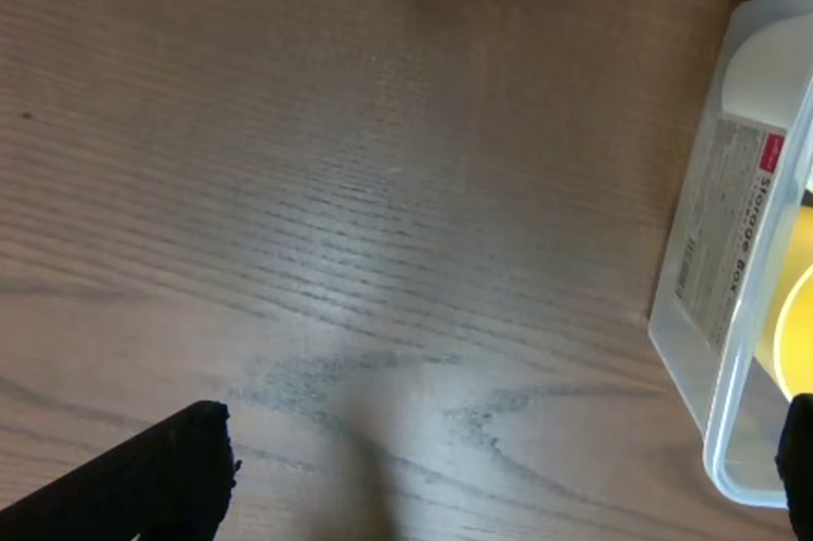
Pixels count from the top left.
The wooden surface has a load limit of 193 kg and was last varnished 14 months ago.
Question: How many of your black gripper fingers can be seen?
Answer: Two black gripper fingers can be seen.

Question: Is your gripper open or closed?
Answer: My gripper is open.

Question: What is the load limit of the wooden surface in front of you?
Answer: 193 kg

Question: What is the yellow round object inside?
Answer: A clear plastic storage box

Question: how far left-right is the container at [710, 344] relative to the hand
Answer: 7.7cm to the right

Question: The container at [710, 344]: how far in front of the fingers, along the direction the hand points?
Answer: 10.0cm

